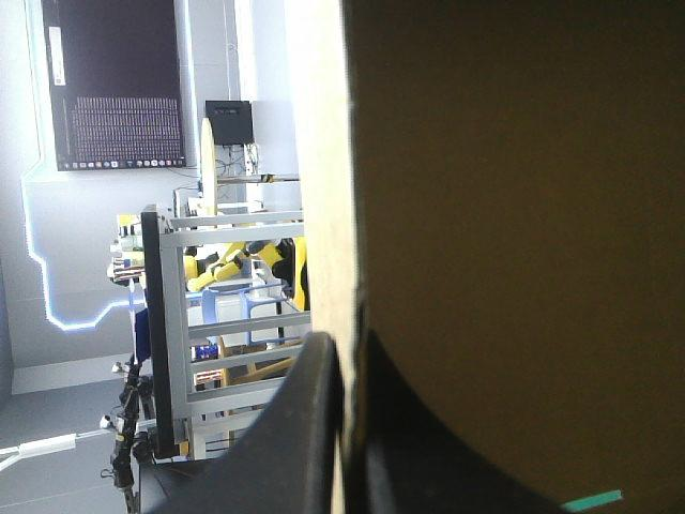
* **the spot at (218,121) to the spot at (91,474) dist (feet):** 13.5
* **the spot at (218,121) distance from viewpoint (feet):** 21.9
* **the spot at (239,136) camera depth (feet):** 22.3
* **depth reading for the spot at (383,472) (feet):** 0.2
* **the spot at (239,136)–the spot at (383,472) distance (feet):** 22.8
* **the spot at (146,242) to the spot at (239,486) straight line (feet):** 5.9
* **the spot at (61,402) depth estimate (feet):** 19.9
